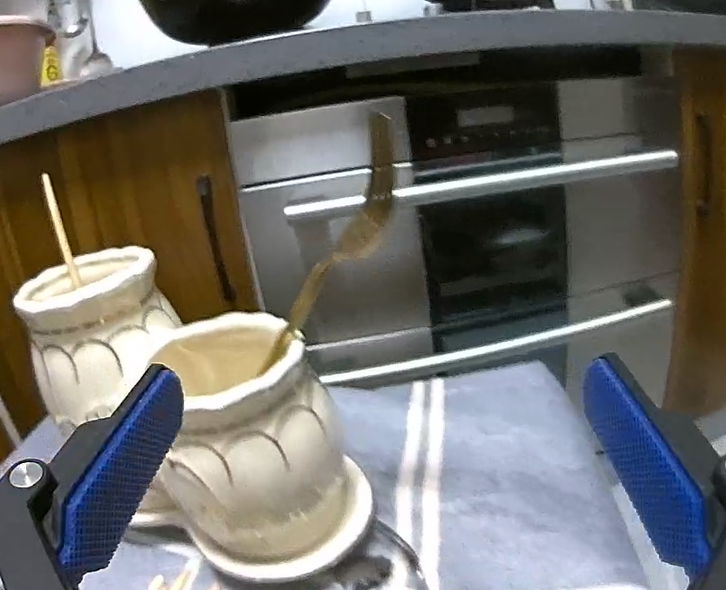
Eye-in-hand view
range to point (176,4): 61.4 centimetres
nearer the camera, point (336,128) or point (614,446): point (614,446)
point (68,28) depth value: 88.0 centimetres
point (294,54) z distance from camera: 47.3 centimetres
